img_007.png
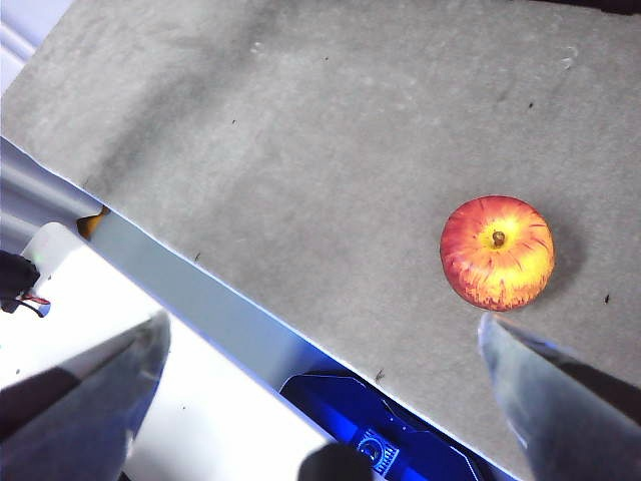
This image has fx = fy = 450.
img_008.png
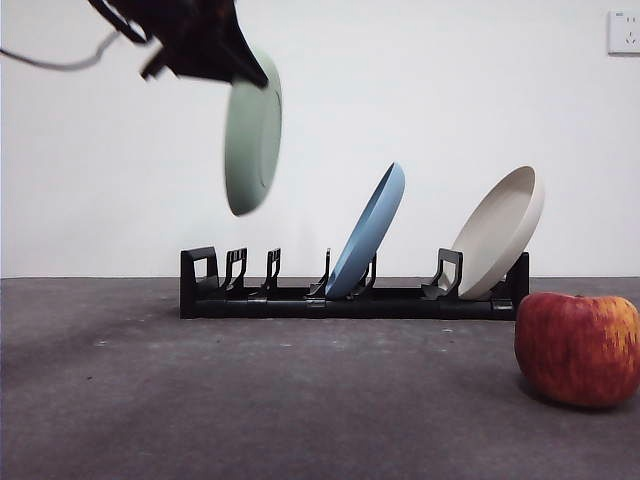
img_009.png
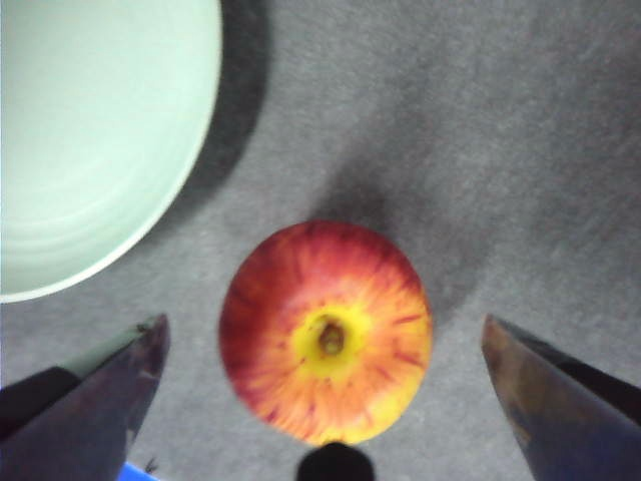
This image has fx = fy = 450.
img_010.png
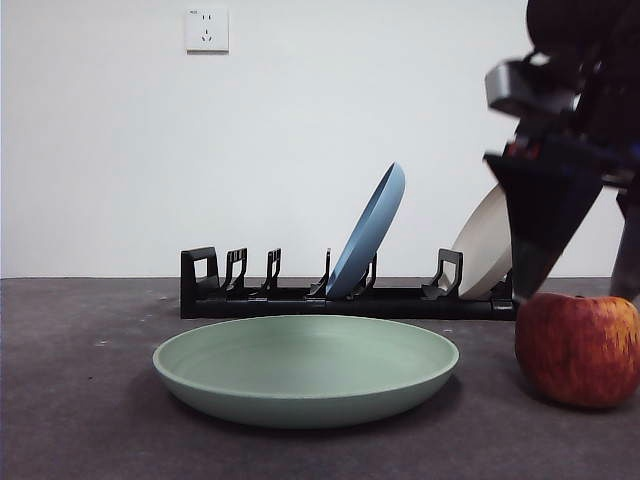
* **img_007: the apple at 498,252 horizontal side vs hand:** right
